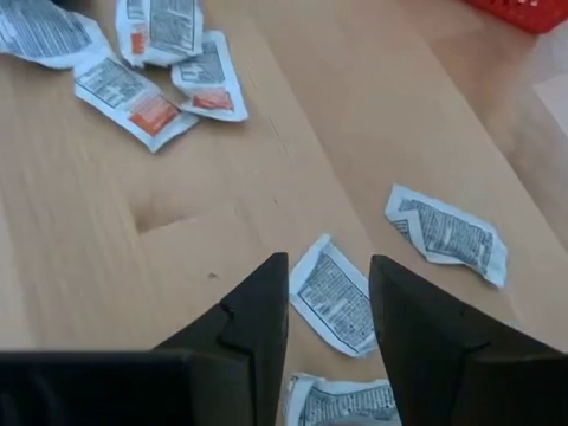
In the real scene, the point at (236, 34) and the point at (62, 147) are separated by 10.7 cm, point to point.
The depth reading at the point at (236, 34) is 21.2 cm.
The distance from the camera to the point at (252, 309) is 7.1 cm.
